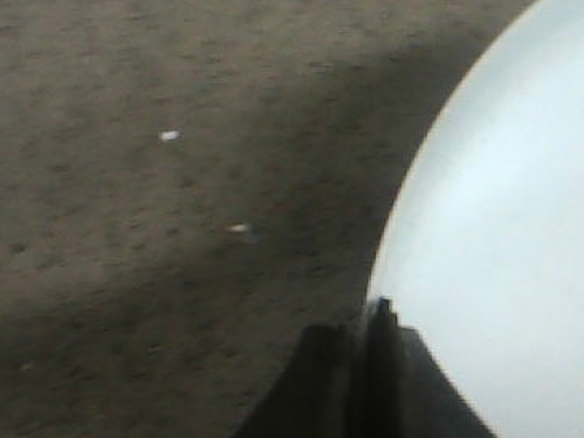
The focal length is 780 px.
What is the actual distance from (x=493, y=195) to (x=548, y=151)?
0.055 feet

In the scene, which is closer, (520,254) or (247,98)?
(520,254)

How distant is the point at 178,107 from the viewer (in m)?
0.249

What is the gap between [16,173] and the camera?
9.16 inches

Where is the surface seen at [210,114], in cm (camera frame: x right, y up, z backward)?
(-2.6, 3.3, -25.1)

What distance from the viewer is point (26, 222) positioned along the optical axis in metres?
0.229

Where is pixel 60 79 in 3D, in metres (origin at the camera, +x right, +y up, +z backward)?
(-0.069, 0.042, -0.244)

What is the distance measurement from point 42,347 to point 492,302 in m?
0.124

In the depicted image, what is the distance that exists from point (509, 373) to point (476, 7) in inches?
6.51

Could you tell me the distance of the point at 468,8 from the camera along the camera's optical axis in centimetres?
28.5

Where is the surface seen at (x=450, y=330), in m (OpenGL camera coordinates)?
(0.033, -0.024, -0.164)

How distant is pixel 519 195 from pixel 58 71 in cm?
14.7

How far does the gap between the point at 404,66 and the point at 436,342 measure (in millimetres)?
136

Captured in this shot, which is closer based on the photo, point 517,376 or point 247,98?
point 517,376

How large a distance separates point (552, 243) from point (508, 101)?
33 millimetres

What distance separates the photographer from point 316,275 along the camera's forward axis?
0.243 meters

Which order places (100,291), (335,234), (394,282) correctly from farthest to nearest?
(335,234) > (100,291) > (394,282)

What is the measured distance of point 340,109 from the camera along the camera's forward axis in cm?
26.2

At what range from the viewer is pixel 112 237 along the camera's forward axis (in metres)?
0.233

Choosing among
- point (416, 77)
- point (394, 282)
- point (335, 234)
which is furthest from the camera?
point (416, 77)

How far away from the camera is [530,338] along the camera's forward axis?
0.168 metres

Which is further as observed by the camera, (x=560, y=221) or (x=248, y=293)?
(x=248, y=293)

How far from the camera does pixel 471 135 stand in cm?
16.4
